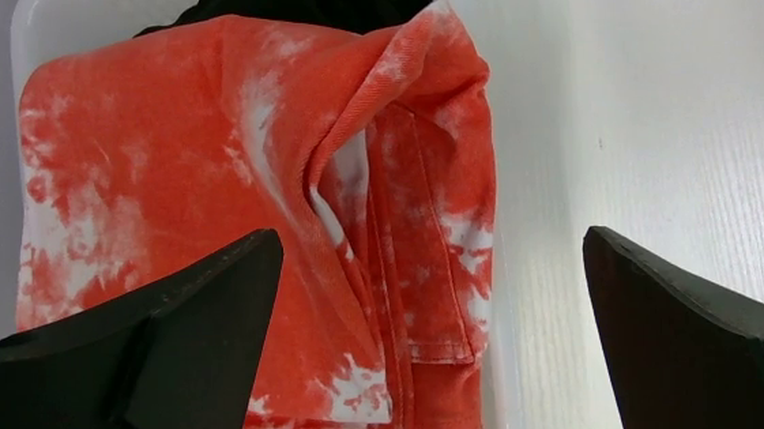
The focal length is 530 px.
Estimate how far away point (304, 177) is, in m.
0.186
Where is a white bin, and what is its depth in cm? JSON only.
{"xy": [90, 2], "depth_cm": 30.7}
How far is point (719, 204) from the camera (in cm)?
34.8
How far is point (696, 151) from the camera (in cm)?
35.0
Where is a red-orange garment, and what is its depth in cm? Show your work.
Position in the image: (169, 143)
Edges: (22, 249), (490, 249)
Size in the image = 490 - 22 = 468 px
Real size ~ 24.1 cm
Distance from the camera = focal length * real size / size in the image = 530 * 24.1 / 468 = 27.3 cm
